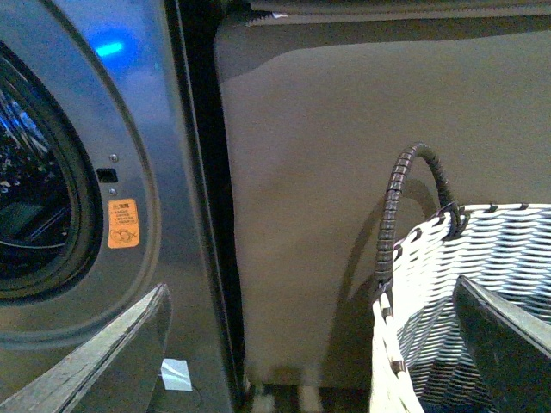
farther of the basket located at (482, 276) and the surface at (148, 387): the basket located at (482, 276)
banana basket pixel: no banana basket visible
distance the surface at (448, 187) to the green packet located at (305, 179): can't see any green packet
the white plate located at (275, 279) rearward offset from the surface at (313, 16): not in frame
